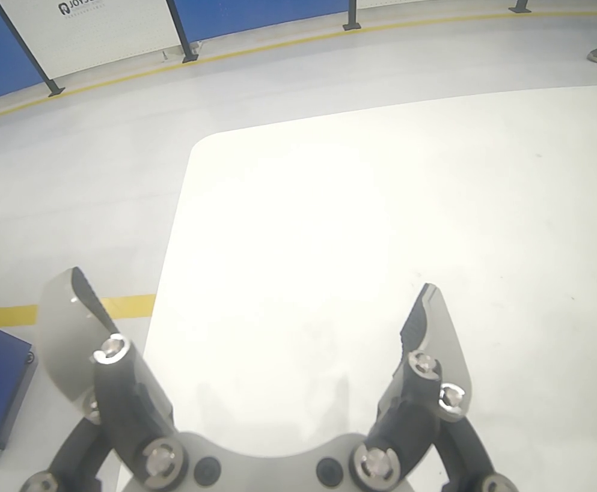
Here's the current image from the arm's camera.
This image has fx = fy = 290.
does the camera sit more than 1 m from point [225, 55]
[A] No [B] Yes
[B]
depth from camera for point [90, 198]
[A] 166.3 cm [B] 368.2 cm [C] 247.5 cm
[A]
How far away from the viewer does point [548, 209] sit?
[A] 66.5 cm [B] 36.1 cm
[B]
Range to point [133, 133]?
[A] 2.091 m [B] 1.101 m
[A]
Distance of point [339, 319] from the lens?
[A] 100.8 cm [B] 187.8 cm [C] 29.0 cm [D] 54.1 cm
[C]
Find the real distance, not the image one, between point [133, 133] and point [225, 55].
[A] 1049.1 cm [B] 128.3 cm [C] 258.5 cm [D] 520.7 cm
[B]
